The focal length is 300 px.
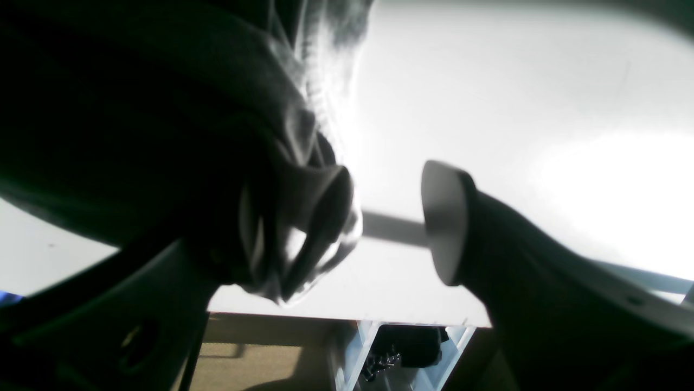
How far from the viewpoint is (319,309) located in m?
0.207

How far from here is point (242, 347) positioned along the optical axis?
120.9 centimetres

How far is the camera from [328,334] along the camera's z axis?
50.37 inches

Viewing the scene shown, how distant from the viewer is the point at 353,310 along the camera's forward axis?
214 millimetres

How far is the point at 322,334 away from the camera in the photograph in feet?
4.179

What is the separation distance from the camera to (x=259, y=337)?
120.9 centimetres

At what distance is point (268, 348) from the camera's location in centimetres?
124.3

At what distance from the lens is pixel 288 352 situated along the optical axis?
1273 millimetres
